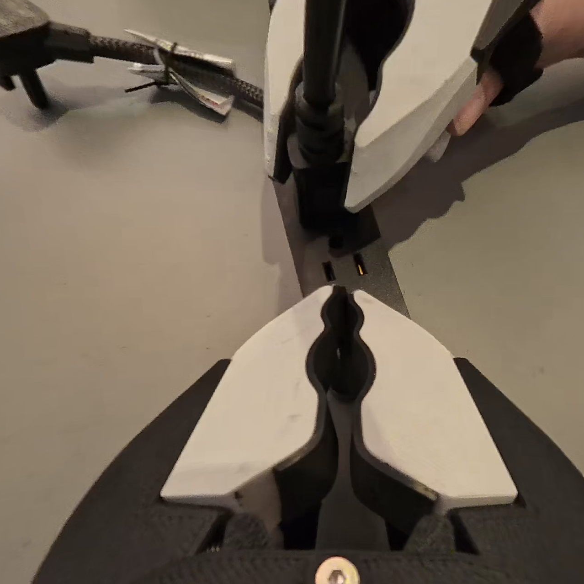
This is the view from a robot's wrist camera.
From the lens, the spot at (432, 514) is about 6 centimetres away.
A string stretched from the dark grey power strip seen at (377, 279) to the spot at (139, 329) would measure 11 centimetres.
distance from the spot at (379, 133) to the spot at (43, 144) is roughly 19 centimetres
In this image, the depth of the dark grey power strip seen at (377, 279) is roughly 15 centimetres.
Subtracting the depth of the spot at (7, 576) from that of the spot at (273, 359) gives -4 centimetres.
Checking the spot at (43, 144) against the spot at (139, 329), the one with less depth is the spot at (139, 329).
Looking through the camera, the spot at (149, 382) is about 16 centimetres away.
